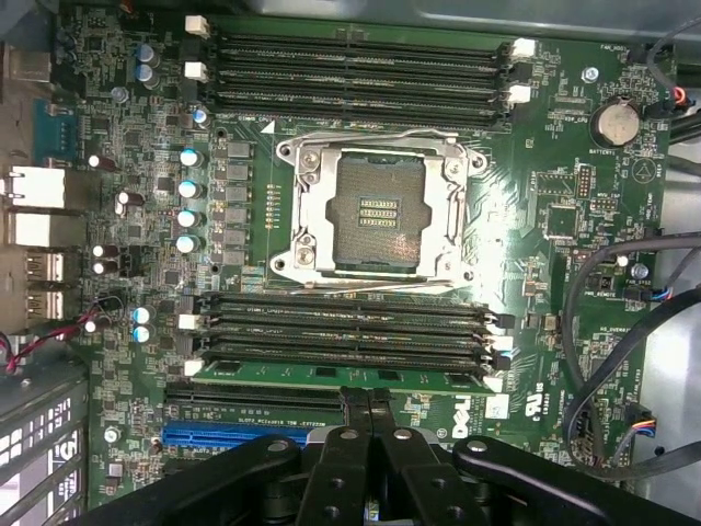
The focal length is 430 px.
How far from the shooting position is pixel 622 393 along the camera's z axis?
226mm

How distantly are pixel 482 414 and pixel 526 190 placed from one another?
0.387 ft

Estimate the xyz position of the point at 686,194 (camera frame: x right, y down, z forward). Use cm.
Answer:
(17.8, -3.9, 22.5)

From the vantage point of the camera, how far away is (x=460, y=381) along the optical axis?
20.4cm

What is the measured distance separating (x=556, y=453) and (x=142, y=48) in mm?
292

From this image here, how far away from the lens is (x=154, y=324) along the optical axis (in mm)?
219

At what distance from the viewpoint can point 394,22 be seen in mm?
207

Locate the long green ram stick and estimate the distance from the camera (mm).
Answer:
(351, 376), 204 mm

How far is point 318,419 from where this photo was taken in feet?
0.737

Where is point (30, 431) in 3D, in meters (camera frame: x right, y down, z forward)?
(-0.136, 0.070, 0.182)

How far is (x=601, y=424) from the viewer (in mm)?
225

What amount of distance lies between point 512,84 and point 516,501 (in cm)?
17.7

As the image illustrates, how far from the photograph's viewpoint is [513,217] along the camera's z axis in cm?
21.7

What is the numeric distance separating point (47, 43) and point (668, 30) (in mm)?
292

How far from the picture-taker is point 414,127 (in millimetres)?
210
